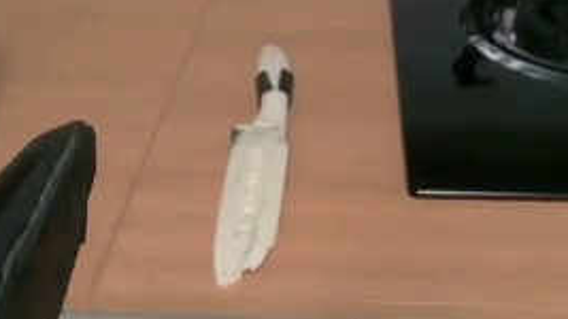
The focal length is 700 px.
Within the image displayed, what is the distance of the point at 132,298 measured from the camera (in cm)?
40.7

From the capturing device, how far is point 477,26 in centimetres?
64.0

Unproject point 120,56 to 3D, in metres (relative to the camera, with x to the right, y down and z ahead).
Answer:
(-0.149, -0.095, 0.639)

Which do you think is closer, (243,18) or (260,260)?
(260,260)

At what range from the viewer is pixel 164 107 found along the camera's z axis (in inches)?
22.28

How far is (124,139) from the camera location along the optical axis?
20.98 inches

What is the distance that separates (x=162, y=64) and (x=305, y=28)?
144mm

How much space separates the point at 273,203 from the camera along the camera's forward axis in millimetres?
453

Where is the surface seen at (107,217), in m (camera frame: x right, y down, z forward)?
(-0.117, 0.039, 0.464)

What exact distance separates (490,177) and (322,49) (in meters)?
0.22

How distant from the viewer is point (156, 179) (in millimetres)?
494

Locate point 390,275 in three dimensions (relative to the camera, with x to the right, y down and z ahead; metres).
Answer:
(0.065, 0.070, 0.412)

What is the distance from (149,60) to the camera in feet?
2.07

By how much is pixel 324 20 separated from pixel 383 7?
0.07m

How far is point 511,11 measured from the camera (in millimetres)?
648

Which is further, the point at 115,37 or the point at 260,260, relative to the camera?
the point at 115,37

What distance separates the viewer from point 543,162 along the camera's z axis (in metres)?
0.49

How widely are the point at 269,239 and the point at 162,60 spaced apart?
26.5 centimetres

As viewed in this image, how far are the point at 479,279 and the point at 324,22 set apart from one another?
0.35 metres

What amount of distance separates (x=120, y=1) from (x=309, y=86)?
0.863 ft

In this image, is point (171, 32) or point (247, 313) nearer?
point (247, 313)
